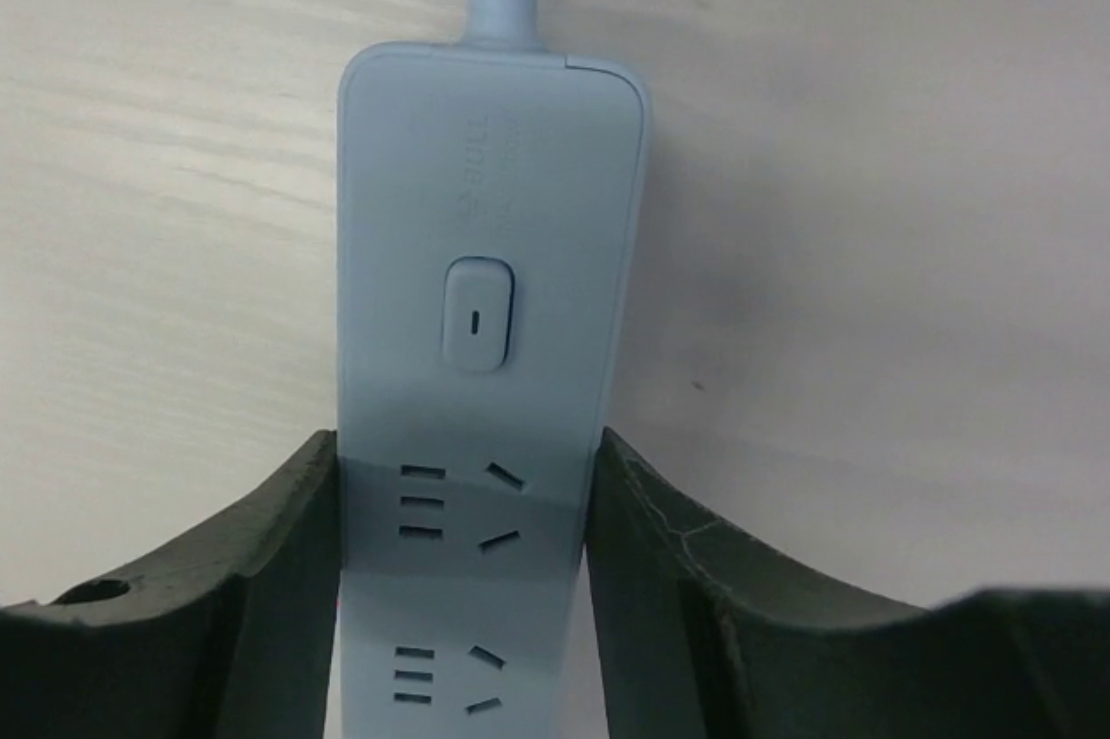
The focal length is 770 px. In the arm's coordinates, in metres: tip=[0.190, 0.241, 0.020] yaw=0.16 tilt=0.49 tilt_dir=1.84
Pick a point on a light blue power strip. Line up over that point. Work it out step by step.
Light blue power strip: pixel (492, 319)
Where the gripper would land: (465, 441)
Error right in the picture ≈ 0.006 m
Error up in the picture ≈ 0.033 m
Picture right, in the arm's axes = (cos(yaw), sin(yaw)) = (cos(0.16), sin(0.16)) = (0.987, 0.159)
Picture up, in the arm's axes = (-sin(yaw), cos(yaw)) = (-0.159, 0.987)
Move = error right · picture right + error up · picture up = 0.006 · (0.987, 0.159) + 0.033 · (-0.159, 0.987) = (0.001, 0.034) m
Target = tip + move = (0.190, 0.241) + (0.001, 0.034) = (0.191, 0.275) m
Length of the move = √(0.001² + 0.034²) = 0.034 m
Lined up already (within 0.02 m)? 0.034 ≥ 0.02, so no
